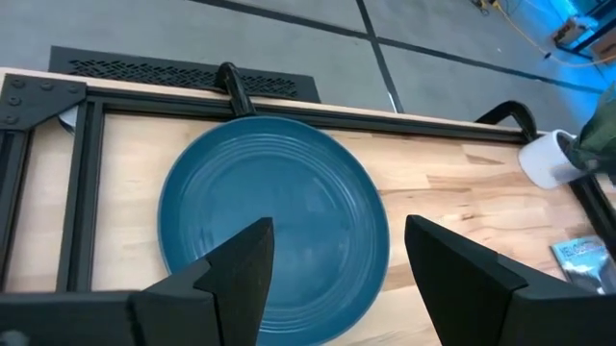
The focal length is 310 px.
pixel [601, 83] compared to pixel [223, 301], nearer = Pixel [223, 301].
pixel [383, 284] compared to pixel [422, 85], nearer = Pixel [383, 284].
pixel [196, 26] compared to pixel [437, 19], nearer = Pixel [196, 26].
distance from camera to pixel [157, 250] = 1 ft.
